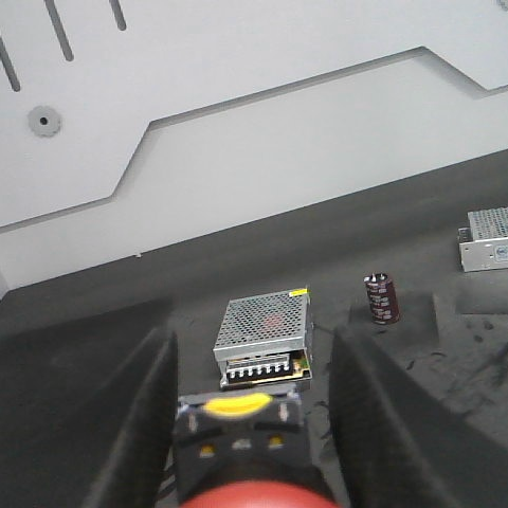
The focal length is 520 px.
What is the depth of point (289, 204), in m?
1.031
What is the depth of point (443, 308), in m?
0.576
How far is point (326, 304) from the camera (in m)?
0.651
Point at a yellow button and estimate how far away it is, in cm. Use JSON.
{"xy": [240, 406], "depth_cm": 10.9}
